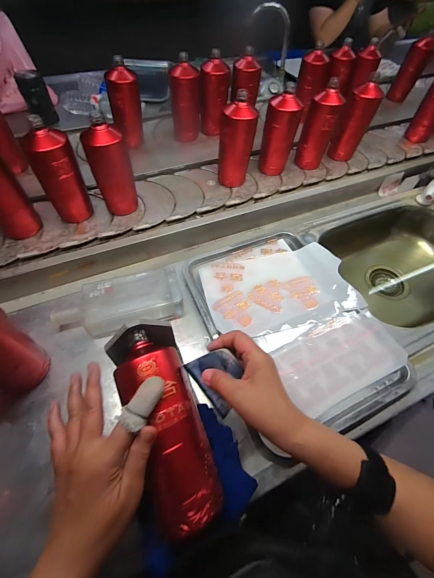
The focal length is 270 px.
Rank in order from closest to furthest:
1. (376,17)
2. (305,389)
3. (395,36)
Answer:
(305,389) < (395,36) < (376,17)

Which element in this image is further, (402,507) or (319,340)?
(319,340)

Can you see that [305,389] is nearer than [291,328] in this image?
Yes

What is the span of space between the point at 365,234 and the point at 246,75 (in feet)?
1.930

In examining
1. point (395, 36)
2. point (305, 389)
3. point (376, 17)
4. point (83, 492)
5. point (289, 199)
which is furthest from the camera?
point (376, 17)

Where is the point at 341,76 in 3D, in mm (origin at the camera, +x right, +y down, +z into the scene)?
(402, -686, 824)

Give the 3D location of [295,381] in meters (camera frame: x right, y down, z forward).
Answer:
(0.129, 0.148, 0.460)

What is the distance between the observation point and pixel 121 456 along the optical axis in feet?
0.918

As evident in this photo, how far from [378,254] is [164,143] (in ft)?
2.336

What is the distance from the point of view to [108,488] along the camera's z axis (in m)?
0.269

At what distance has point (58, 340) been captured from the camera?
48.5cm

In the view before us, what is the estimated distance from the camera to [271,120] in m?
0.626

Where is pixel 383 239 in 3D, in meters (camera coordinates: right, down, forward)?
(0.528, -0.160, 0.859)

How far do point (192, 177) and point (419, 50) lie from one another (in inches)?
37.94

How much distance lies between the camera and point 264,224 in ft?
2.286

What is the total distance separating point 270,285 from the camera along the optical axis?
1.836 ft

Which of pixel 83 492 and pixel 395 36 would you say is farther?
pixel 395 36

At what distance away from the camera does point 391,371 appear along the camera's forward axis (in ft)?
1.524

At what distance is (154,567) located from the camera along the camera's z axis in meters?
0.312

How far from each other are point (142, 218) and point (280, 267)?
33.4 centimetres

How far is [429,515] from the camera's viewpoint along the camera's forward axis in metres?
0.278

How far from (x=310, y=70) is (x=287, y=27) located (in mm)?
297

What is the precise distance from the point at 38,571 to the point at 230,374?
0.769 feet
